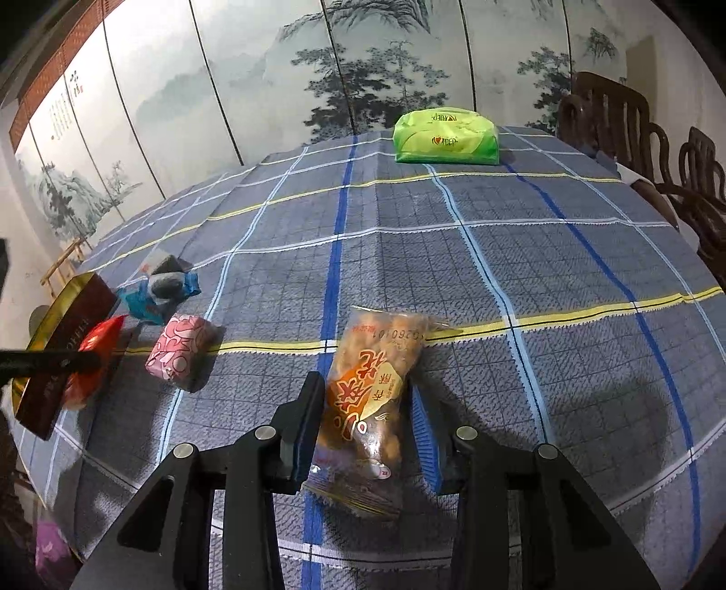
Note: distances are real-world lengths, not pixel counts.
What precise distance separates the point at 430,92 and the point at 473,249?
0.99 metres

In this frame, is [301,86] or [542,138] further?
[301,86]

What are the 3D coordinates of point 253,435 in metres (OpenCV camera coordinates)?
(-0.033, 0.038, 0.073)

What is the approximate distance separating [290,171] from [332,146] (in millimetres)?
128

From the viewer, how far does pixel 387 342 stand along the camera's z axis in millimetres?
125

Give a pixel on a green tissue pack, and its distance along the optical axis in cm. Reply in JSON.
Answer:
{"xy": [447, 136], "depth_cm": 28.4}

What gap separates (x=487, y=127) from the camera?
0.27 meters

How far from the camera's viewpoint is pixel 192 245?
295mm

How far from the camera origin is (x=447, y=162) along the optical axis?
12.10 inches

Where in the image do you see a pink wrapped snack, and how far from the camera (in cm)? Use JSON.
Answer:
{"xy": [182, 352], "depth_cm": 14.5}

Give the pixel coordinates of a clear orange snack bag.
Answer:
(370,404)

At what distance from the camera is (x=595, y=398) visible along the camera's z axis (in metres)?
0.10

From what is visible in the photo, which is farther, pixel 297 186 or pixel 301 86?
pixel 301 86

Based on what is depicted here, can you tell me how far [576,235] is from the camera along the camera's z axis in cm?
18.0

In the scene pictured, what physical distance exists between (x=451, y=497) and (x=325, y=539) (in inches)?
2.17

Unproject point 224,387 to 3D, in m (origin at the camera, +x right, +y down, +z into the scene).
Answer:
(-0.084, 0.048, 0.148)

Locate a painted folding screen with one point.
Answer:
(272,68)

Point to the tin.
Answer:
[68, 341]

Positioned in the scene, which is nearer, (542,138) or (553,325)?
(553,325)

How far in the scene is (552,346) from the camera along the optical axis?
12.5 centimetres

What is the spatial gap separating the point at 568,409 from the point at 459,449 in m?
0.08

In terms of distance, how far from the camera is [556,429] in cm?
9.7
